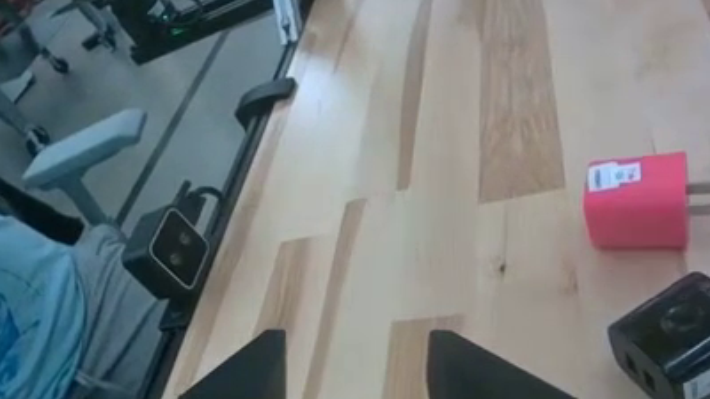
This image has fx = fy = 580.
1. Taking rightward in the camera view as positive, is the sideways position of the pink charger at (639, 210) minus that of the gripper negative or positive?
positive
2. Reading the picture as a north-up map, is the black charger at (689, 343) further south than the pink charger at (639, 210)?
yes
